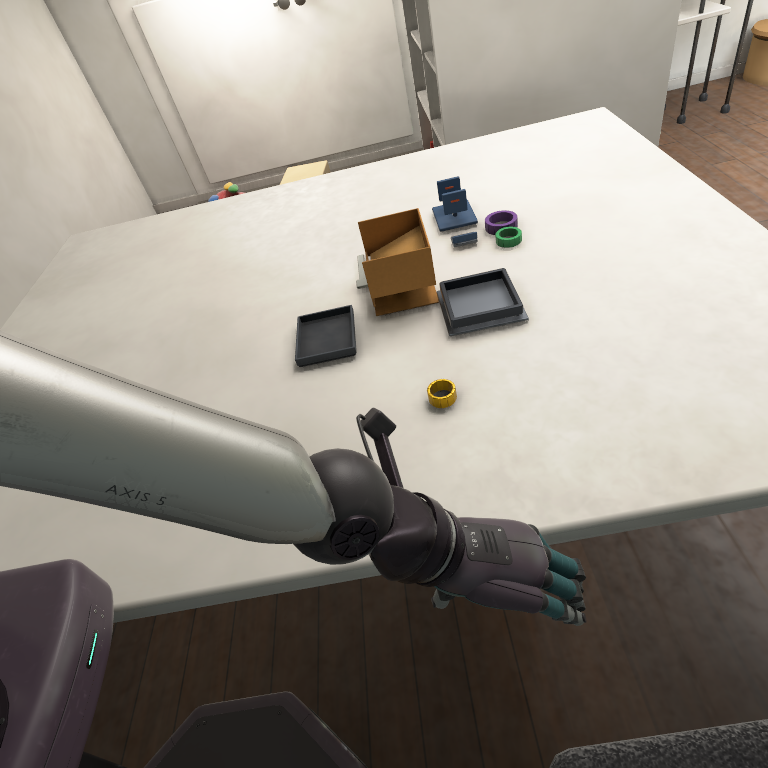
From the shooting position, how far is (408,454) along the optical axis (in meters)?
0.850

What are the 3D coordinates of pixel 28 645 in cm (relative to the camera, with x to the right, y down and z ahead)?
(-33.5, 24.6, 48.9)

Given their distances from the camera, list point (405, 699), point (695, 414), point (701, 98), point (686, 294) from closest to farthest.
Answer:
point (695, 414) → point (686, 294) → point (405, 699) → point (701, 98)

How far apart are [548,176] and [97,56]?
10.712ft

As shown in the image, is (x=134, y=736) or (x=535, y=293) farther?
(x=134, y=736)

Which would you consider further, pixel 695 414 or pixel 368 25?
pixel 368 25

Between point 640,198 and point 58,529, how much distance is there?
1.422 m

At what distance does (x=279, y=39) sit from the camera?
3.265m

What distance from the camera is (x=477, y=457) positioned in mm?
818

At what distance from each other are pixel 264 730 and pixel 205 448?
1073mm

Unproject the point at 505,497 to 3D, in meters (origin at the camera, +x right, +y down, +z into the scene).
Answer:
(0.177, 0.166, 0.758)

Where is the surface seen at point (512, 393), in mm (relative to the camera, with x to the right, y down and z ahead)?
(222, 16, 899)

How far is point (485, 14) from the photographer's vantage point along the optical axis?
1.742m

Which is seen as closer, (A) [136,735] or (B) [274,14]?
(A) [136,735]

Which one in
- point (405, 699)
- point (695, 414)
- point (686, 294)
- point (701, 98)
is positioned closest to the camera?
point (695, 414)

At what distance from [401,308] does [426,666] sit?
0.925m

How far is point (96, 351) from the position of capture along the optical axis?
1266 millimetres

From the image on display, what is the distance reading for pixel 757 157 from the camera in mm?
2798

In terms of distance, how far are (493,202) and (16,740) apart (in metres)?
1.381

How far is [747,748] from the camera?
0.681 meters

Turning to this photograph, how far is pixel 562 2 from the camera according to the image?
5.701 ft

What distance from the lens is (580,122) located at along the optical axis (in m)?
1.655

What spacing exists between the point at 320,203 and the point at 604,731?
158.0cm
